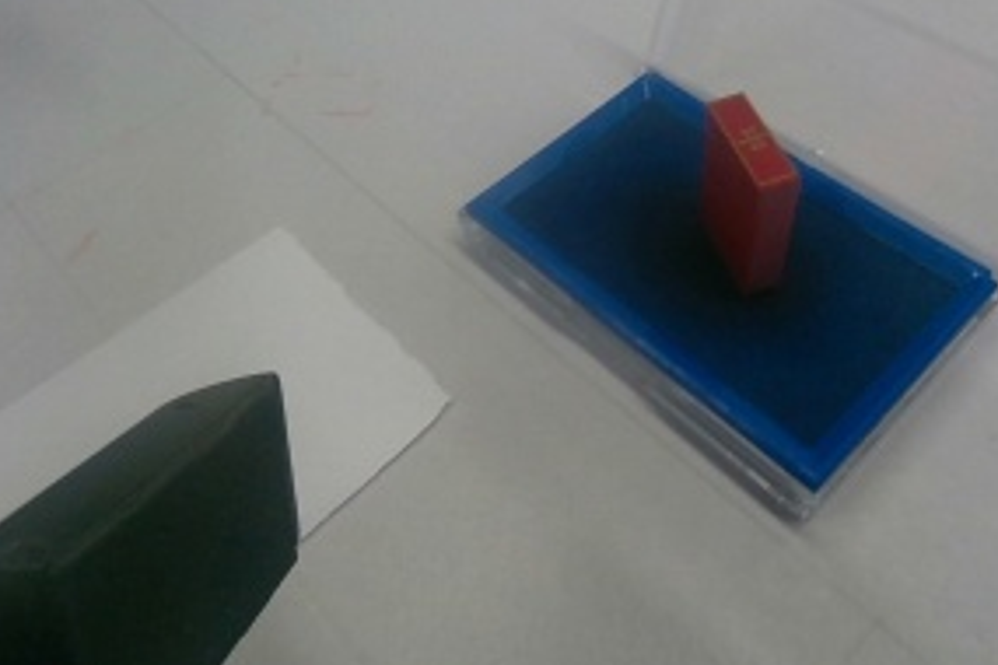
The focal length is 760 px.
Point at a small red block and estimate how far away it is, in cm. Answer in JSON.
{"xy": [751, 190], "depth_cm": 18.1}
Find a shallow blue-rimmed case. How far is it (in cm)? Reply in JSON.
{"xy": [681, 369], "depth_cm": 20.0}
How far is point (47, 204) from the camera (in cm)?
27.2
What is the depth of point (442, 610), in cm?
18.7
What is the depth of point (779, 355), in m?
0.200
